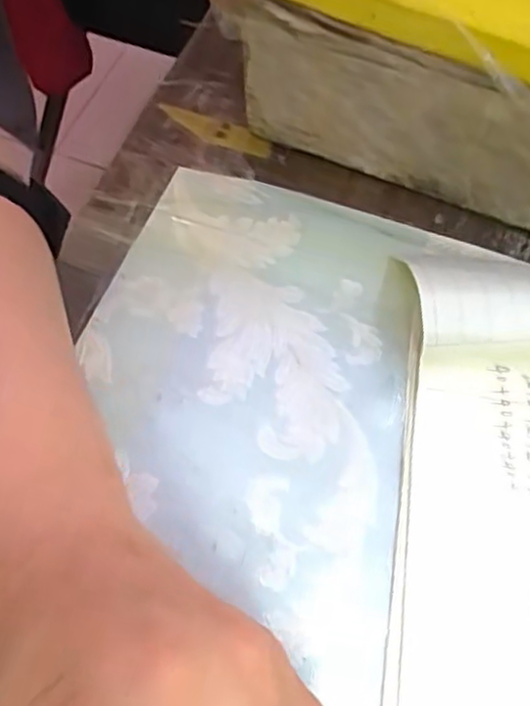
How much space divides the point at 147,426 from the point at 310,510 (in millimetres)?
64

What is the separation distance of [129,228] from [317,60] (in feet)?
0.309

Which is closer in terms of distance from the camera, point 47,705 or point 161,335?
point 47,705

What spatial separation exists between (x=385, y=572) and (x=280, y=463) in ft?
0.167

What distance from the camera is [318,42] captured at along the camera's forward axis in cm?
24.9

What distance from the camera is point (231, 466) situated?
0.225 meters

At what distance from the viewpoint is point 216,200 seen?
0.931ft

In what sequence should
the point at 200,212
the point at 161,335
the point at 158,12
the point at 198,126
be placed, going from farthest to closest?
the point at 158,12 → the point at 198,126 → the point at 200,212 → the point at 161,335

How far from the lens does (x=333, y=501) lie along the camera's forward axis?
21.9 centimetres

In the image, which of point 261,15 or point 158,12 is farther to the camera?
point 158,12

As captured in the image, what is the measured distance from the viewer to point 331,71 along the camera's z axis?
25.8cm

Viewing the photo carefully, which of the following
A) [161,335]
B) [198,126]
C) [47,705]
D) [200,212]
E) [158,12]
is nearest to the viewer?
[47,705]

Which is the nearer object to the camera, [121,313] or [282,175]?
[121,313]

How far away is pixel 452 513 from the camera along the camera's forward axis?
21.5 cm

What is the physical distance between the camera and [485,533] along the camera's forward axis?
21.1 centimetres

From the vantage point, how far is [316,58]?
256mm

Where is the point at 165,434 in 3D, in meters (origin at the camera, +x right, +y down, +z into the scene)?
(-0.035, 0.030, 0.231)

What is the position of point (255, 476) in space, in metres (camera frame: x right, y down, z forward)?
(-0.003, 0.043, 0.224)

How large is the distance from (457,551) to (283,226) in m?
0.146

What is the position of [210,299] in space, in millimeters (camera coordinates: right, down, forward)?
(-20, -19, 258)

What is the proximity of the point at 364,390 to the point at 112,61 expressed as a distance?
4.554ft

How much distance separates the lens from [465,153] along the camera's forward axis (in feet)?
0.857
